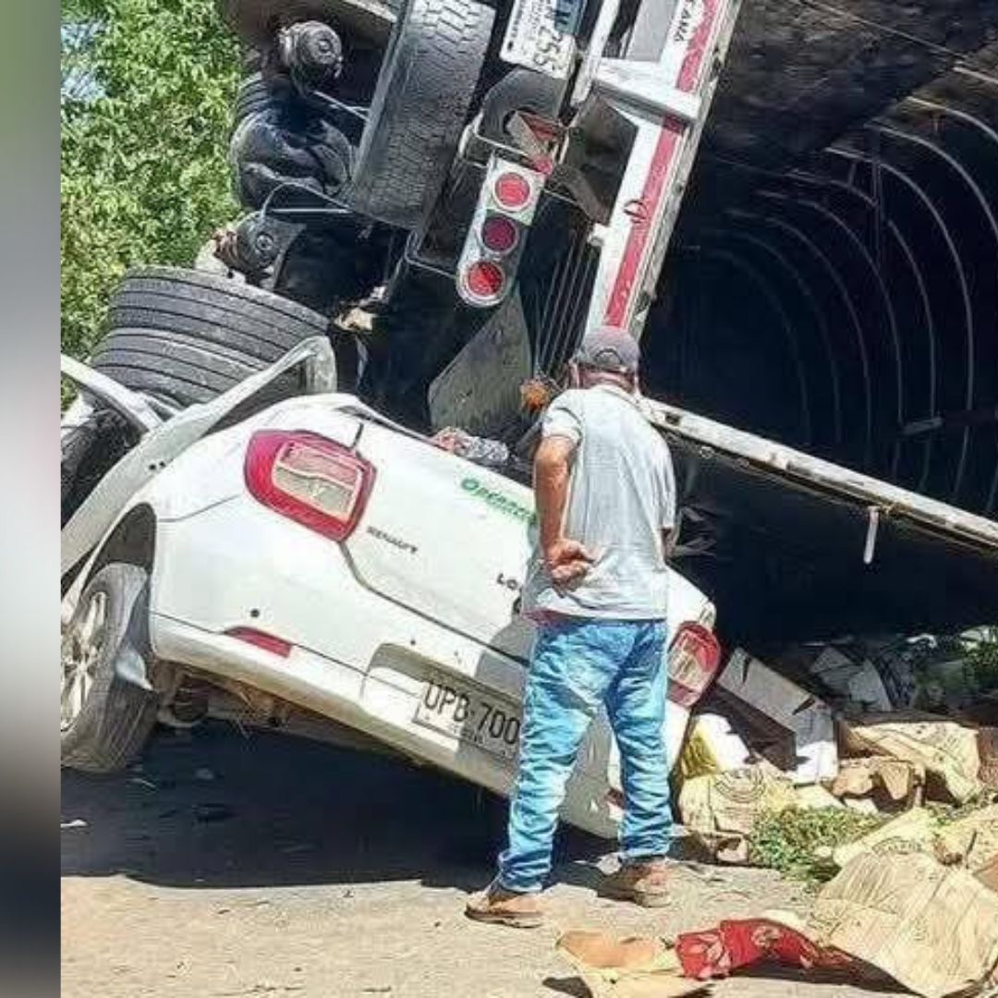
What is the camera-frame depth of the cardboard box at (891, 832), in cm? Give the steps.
Edge pixels: (834, 850), (938, 827)
Real size across the line of sight ≈ 30.6 cm
Apparent size = sqrt((938 - 834)^2 + (850 - 827)^2) = 107 px
Focal length ≈ 1560 px
Distance from the camera = focal length * real size / apparent size = 1560 * 30.6 / 107 = 446.1 cm
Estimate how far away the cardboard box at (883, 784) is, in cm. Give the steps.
Edge pixels: (834, 777), (923, 799)
Real size across the line of sight ≈ 30.4 cm
Apparent size = sqrt((923 - 834)^2 + (799 - 777)^2) = 92 px
Distance from the camera = focal length * real size / apparent size = 1560 * 30.4 / 92 = 515.5 cm
